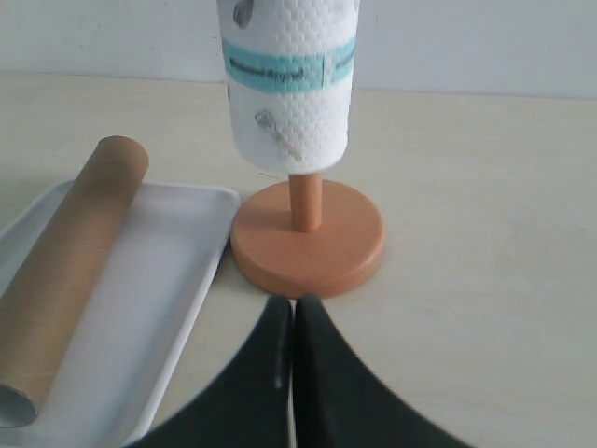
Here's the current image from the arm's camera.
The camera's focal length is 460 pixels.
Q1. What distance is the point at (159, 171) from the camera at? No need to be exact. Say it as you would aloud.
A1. Four hundred ninety-one millimetres

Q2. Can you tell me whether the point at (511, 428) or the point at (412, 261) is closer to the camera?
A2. The point at (511, 428)

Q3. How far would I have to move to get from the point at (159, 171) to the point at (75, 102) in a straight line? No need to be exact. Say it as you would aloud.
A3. Two hundred forty-nine millimetres

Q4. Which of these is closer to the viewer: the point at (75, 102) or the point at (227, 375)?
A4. The point at (227, 375)

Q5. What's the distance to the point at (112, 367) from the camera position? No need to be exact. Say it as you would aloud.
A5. Two hundred ninety-nine millimetres

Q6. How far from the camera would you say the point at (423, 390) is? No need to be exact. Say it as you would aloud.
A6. Two hundred eighty-three millimetres

